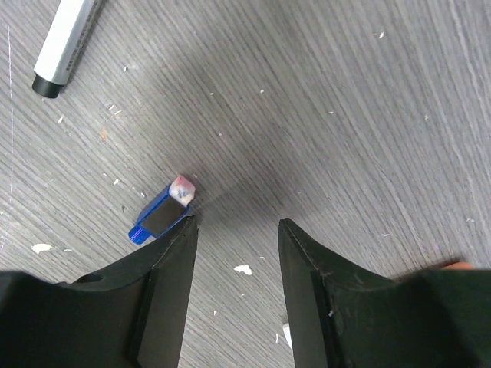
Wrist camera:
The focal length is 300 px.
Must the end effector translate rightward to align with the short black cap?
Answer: No.
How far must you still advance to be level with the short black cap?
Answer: Around 18 mm.
